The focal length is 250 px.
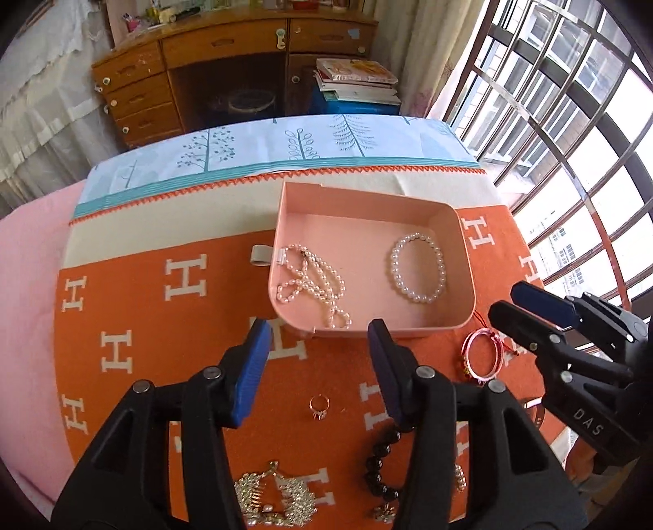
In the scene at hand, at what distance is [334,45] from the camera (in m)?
0.737

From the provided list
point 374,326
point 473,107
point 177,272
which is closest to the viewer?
point 374,326

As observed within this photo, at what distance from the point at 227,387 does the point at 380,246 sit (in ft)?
0.692

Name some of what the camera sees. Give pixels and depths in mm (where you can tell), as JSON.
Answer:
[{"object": "black bead bracelet", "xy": [377, 464]}, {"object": "pearl necklace", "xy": [314, 285]}, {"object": "pink tray", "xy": [359, 206], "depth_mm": 246}, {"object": "small flower charm", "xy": [383, 511]}, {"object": "red bangle", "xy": [481, 352]}, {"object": "crystal ornament", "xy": [274, 497]}]

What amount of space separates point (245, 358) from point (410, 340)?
174 mm

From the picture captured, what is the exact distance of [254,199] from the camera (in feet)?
0.874

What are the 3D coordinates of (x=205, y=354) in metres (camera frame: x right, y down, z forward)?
(-0.101, 0.087, 0.192)

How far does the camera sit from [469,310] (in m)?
0.188

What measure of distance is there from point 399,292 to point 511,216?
25.1 centimetres

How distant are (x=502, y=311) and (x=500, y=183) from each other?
764 millimetres

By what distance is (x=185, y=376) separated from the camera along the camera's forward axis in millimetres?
181

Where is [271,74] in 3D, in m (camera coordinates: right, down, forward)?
(-0.212, -0.796, 0.875)

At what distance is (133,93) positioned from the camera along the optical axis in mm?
674

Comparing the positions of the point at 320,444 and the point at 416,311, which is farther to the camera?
the point at 416,311

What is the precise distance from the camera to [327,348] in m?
0.206

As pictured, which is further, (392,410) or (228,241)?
(228,241)

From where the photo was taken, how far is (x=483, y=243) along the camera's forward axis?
27.2 cm

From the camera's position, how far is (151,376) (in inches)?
6.86
